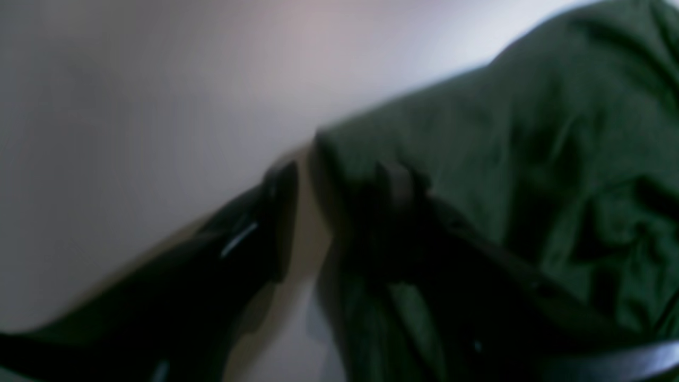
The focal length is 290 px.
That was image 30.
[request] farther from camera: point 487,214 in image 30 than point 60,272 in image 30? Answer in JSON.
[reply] {"value": true}
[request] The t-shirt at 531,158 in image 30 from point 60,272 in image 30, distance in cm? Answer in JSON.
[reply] {"value_cm": 21.2}
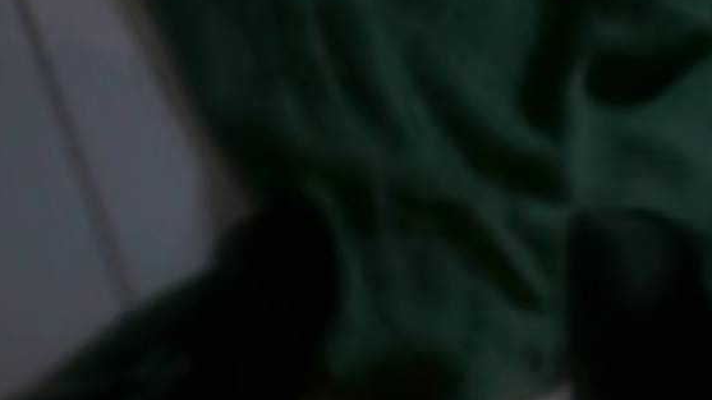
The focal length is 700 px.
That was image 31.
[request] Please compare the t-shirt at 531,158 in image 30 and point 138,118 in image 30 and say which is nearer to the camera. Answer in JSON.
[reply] {"value": "point 138,118 in image 30"}
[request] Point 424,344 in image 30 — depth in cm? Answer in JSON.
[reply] {"value_cm": 12.2}
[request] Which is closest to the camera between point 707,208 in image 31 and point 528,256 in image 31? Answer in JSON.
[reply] {"value": "point 528,256 in image 31"}
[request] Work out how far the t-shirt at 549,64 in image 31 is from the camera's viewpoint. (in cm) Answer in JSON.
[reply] {"value_cm": 13.1}
